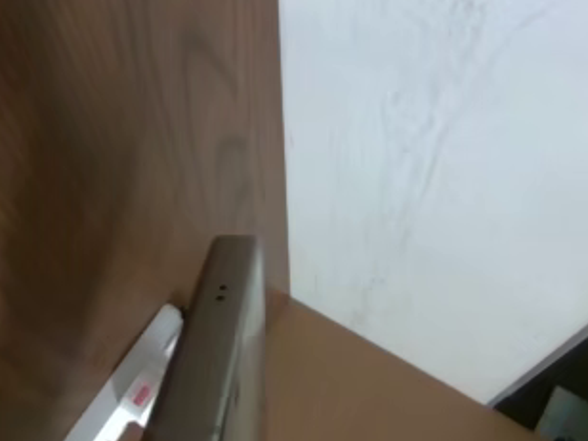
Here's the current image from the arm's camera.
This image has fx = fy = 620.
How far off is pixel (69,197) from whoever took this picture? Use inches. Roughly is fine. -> Approx. 15 in.
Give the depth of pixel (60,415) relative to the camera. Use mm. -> Approx. 505 mm.
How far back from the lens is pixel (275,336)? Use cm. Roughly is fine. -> Approx. 102 cm.
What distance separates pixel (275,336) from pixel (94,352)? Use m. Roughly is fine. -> Approx. 0.54 m.
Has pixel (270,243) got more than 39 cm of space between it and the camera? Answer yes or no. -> Yes.
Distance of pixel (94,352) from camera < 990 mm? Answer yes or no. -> Yes.
